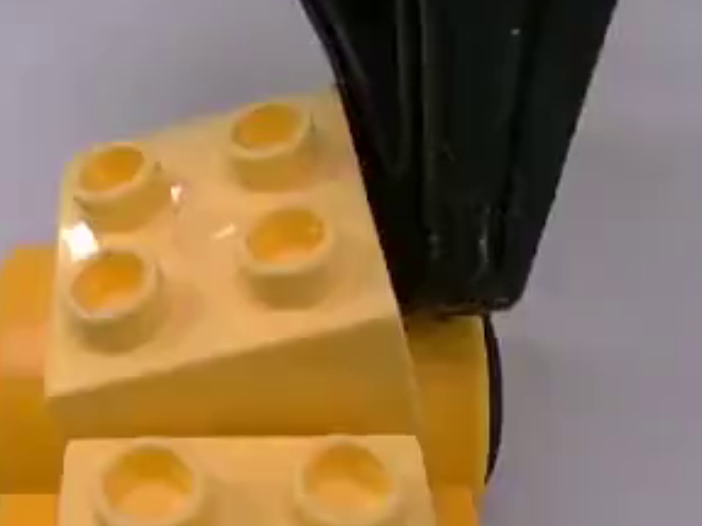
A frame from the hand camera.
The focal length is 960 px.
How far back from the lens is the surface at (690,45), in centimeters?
21.9 centimeters.

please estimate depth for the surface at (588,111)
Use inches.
Its depth is about 7.8 inches.

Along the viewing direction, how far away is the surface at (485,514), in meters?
Depth: 0.129 meters.

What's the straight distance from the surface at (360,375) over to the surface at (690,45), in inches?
They're about 6.4 inches apart.

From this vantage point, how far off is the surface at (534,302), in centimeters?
It's 15.8 centimeters away.

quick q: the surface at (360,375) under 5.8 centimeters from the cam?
No

